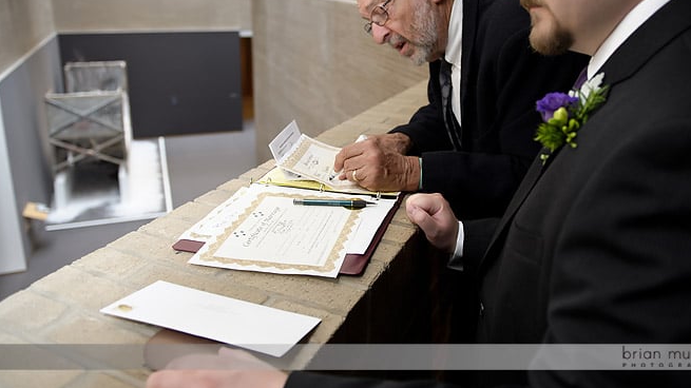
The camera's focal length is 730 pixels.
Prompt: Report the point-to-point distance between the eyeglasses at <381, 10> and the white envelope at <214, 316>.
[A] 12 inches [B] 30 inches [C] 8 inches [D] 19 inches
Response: B

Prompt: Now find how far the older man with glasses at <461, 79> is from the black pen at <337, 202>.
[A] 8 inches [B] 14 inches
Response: B

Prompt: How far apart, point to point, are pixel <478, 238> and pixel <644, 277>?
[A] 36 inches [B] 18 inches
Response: B

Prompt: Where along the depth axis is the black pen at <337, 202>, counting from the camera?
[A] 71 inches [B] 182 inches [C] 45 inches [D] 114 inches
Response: C

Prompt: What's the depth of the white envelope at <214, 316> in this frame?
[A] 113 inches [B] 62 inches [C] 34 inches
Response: C

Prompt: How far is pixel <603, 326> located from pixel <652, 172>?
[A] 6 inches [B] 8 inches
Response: A

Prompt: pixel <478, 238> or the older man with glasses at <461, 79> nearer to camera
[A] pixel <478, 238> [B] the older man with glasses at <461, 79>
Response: A

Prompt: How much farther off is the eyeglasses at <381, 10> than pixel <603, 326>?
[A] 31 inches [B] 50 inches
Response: A

